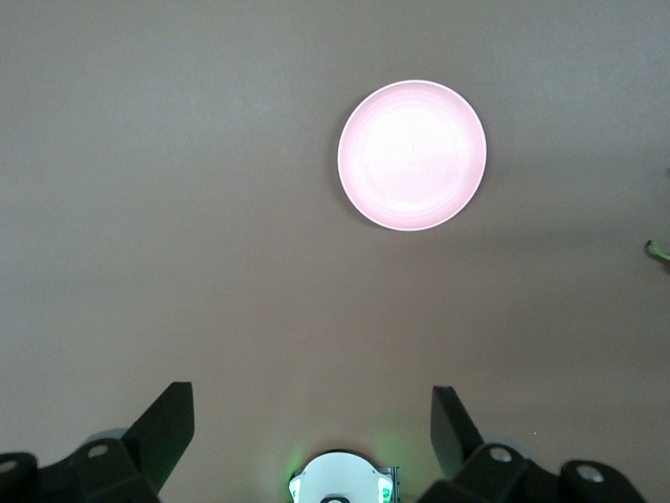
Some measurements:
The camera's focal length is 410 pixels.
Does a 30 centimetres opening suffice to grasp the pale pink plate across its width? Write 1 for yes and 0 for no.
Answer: 1
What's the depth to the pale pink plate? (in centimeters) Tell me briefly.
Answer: The camera is separated from the pale pink plate by 55.1 centimetres.
